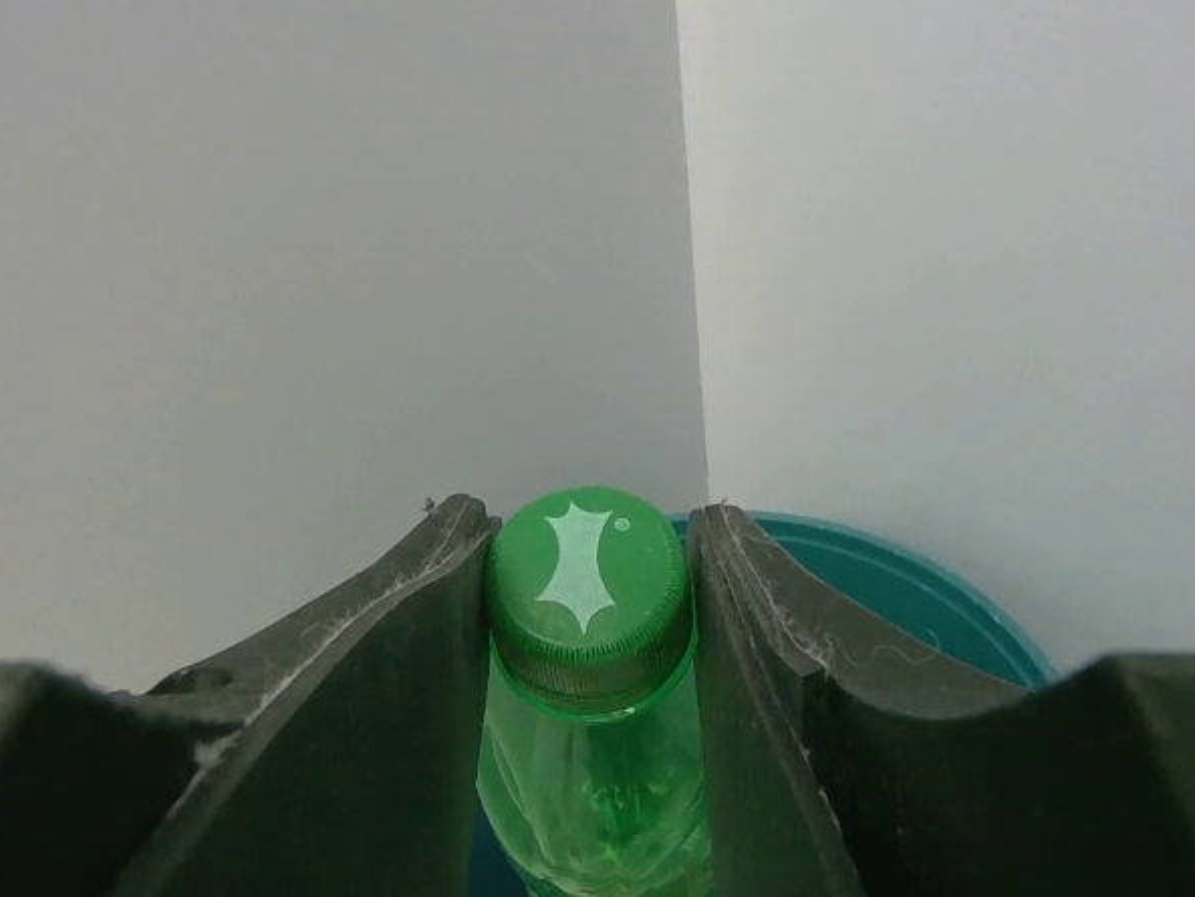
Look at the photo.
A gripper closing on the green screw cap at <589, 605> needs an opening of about 0.027 meters.
